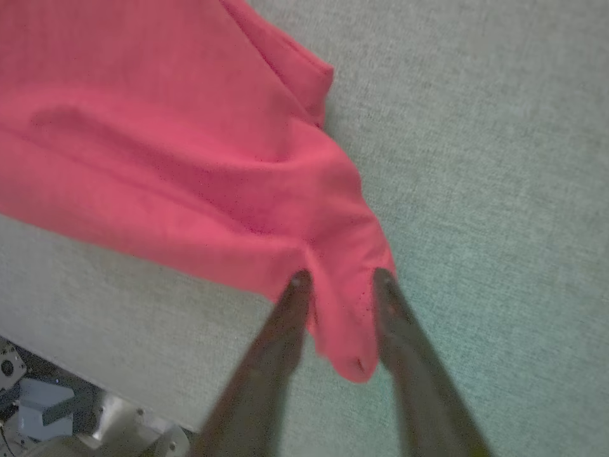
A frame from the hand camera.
### Depth check: which is nearer the camera, the surface at (118, 338) or the garment located at (151, 127)?
The garment located at (151, 127)

### What's the camera-distance offset of the surface at (176, 323) beyond the surface at (432, 116)? Round it.
~3 cm

### I need the actual distance from the garment located at (151, 127) to the surface at (176, 323), not the on-screen one. Round it.
~10 cm

### Which has the larger depth value, the surface at (184, 364) or the surface at (563, 372)?
The surface at (184, 364)

### The surface at (324, 118) is how far from the camera? Round it.
~15 cm

### Quick one: depth of the surface at (384, 426)? Round it.
~14 cm

